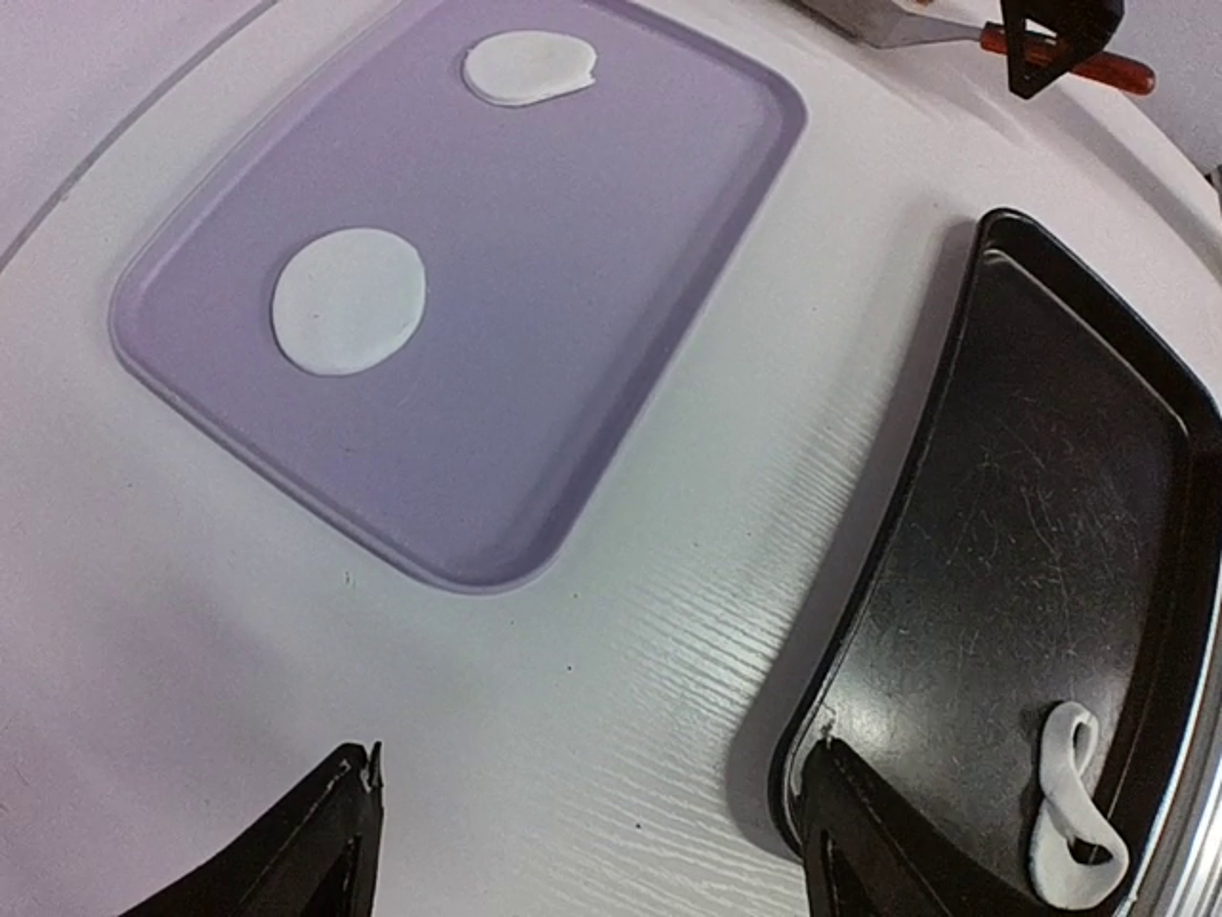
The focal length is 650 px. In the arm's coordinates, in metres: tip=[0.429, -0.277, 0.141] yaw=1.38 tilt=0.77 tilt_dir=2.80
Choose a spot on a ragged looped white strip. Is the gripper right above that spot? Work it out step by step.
Ragged looped white strip: pixel (1066, 883)
Where the gripper would land: (538, 713)
Offset right in the image ≈ 0.262 m
Offset up in the image ≈ -0.122 m
Image right, in the arm's axes = (cos(yaw), sin(yaw)) = (cos(1.38), sin(1.38)) = (0.190, 0.982)
Image up, in the arm's axes = (-sin(yaw), cos(yaw)) = (-0.982, 0.190)
Move = offset right × image right + offset up × image up = 0.262 × (0.190, 0.982) + (-0.122) × (-0.982, 0.190) = (0.170, 0.234) m
Goal = tip + move = (0.429, -0.277) + (0.170, 0.234) = (0.599, -0.043) m
Length of the move = √(0.170² + 0.234²) = 0.289 m
Lined up (within 0.02 m)? 0.289 ≥ 0.02, so no
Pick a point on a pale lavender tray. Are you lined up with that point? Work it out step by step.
Pale lavender tray: pixel (575, 224)
Where the gripper would land: (538, 713)
Offset right in the image ≈ 0.011 m
Offset up in the image ≈ 0.198 m
Image right, in the arm's axes = (cos(yaw), sin(yaw)) = (cos(1.38), sin(1.38)) = (0.190, 0.982)
Image up, in the arm's axes = (-sin(yaw), cos(yaw)) = (-0.982, 0.190)
Move = offset right × image right + offset up × image up = 0.011 × (0.190, 0.982) + 0.198 × (-0.982, 0.190) = (-0.192, 0.048) m
Goal = tip + move = (0.429, -0.277) + (-0.192, 0.048) = (0.237, -0.229) m
Length of the move = √((-0.192)² + 0.048²) = 0.198 m
Lined up (within 0.02 m)? 0.198 ≥ 0.02, so no
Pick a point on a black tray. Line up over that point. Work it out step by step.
Black tray: pixel (1041, 568)
Where the gripper would land: (538, 713)
Offset right in the image ≈ 0.240 m
Offset up in the image ≈ 0.046 m
Image right, in the arm's axes = (cos(yaw), sin(yaw)) = (cos(1.38), sin(1.38)) = (0.190, 0.982)
Image up, in the arm's axes = (-sin(yaw), cos(yaw)) = (-0.982, 0.190)
Move = offset right × image right + offset up × image up = 0.240 × (0.190, 0.982) + 0.046 × (-0.982, 0.190) = (0.000, 0.244) m
Goal = tip + move = (0.429, -0.277) + (0.000, 0.244) = (0.429, -0.033) m
Length of the move = √(0.000² + 0.244²) = 0.244 m
Lined up already (within 0.02 m)? 0.244 ≥ 0.02, so no
